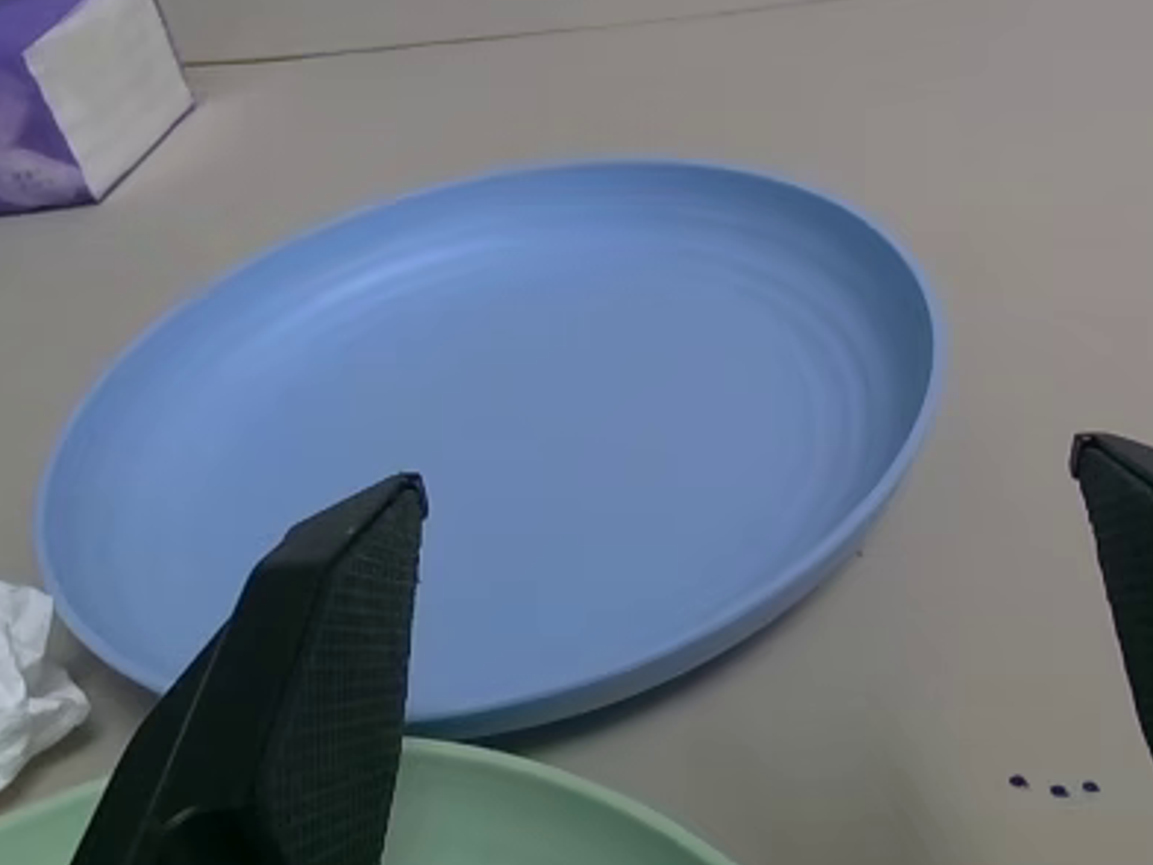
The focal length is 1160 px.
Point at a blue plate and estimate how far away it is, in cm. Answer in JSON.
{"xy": [655, 373], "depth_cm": 27.1}
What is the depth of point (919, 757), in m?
0.186
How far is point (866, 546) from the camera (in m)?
0.225
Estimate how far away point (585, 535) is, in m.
0.234
